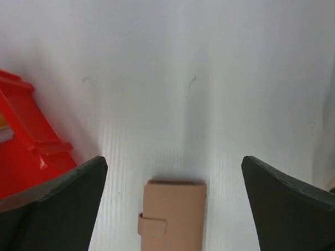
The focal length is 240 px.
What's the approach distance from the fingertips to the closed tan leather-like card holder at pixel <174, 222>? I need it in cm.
1.5

